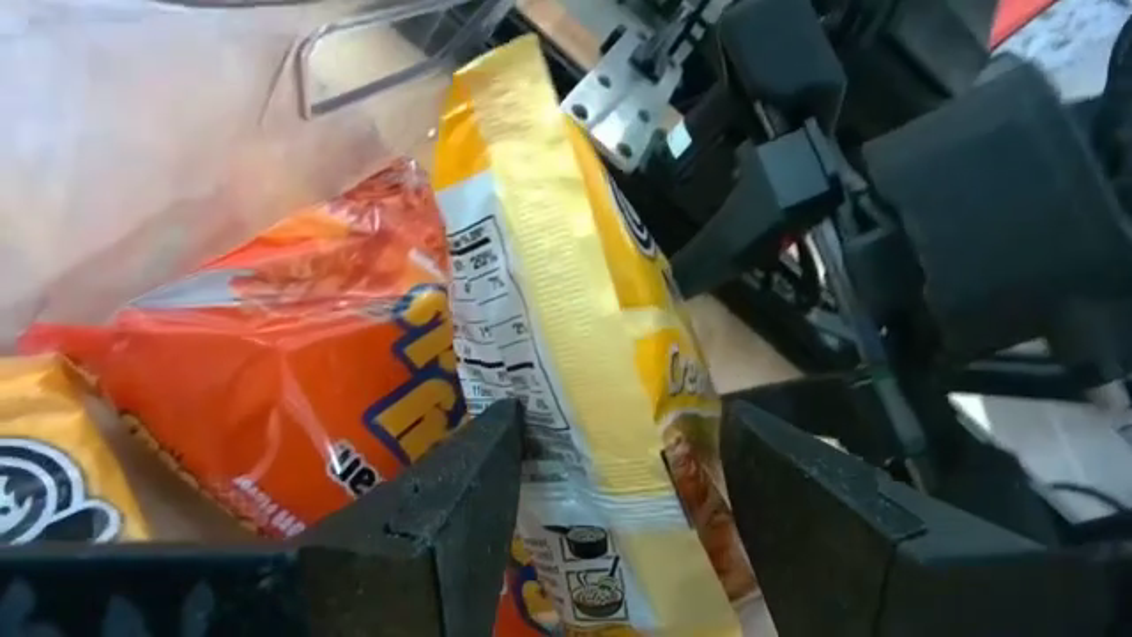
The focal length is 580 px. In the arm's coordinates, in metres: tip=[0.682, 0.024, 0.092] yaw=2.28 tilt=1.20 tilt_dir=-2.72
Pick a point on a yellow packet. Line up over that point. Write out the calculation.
Yellow packet: at (575, 342)
Where the gripper would land: (439, 555)
Error right in the picture ≈ -0.015 m (measured parallel to the ground, though from here the point appears right of the landing spot)
Error up in the picture ≈ 0.009 m
Picture right, in the arm's axes = (cos(yaw), sin(yaw)) = (cos(2.28), sin(2.28)) = (-0.651, 0.759)
Picture up, in the arm's axes = (-sin(yaw), cos(yaw)) = (-0.759, -0.651)
Move = error right · picture right + error up · picture up = -0.015 · (-0.651, 0.759) + 0.009 · (-0.759, -0.651) = (0.003, -0.017) m
New position = tip + move = (0.682, 0.024) + (0.003, -0.017) = (0.685, 0.007) m
Length of the move = √(0.003² + (-0.017)²) = 0.017 m
Lined up before the move (within 0.02 m)? 0.017 < 0.02, so yes
